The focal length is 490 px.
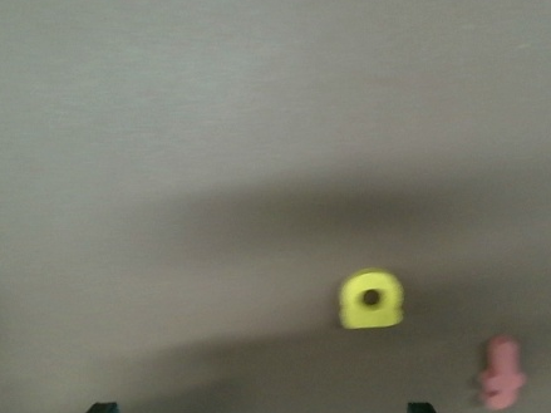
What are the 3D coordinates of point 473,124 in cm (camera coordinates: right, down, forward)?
(8.6, -3.5, 20.7)

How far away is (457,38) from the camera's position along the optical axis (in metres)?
0.202

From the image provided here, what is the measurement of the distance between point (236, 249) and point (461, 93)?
0.117m

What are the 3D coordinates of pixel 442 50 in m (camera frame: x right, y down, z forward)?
(0.070, -0.065, 0.203)

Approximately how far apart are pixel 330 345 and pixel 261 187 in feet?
0.260

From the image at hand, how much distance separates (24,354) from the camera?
0.710ft

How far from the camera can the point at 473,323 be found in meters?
0.220

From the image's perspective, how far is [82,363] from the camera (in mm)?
218

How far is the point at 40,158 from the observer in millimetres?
206

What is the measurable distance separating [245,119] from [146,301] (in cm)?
9.0

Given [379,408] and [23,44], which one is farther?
[379,408]

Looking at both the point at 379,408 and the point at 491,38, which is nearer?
the point at 491,38

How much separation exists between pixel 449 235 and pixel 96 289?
15.8cm

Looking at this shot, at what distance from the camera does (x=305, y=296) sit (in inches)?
8.52

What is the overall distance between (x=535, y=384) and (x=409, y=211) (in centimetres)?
10.8

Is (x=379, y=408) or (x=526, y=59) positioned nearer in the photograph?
(x=526, y=59)

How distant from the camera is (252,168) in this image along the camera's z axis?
20.8 cm

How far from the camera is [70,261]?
0.212 m

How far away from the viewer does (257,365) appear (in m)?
0.220

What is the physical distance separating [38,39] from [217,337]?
0.473ft

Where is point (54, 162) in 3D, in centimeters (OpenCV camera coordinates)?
(-9.2, -1.8, 20.6)
